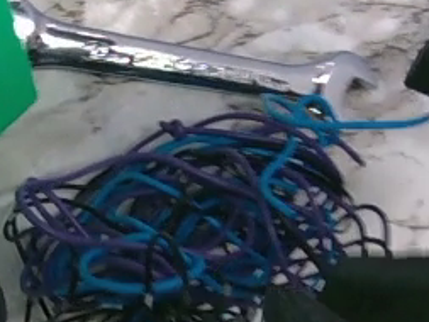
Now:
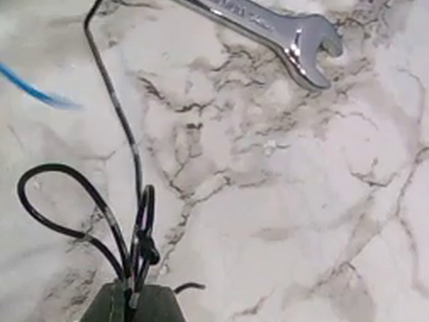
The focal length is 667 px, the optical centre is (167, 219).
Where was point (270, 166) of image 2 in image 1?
hidden
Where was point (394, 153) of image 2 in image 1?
out of view
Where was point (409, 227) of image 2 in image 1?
out of view
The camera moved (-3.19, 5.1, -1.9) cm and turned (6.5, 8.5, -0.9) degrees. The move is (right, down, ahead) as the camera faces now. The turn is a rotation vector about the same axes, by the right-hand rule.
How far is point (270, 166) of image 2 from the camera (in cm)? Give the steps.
Same point in image 1: hidden, so can't triangulate
Depth by eye ≈ 25.4 cm
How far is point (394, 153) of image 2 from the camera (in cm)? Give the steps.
Same point in image 1: out of view, so can't triangulate
Depth by eye ≈ 30.3 cm
